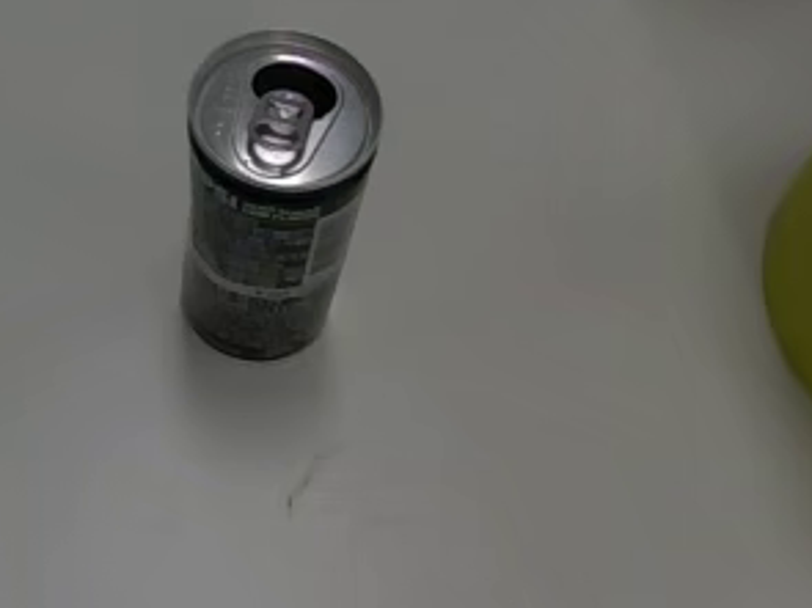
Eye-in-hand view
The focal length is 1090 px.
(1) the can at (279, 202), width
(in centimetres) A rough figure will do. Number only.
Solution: 5
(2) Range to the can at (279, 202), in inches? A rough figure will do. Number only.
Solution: 11
